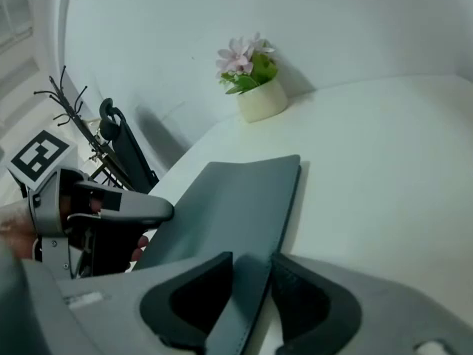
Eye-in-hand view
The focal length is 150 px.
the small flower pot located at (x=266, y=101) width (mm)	71
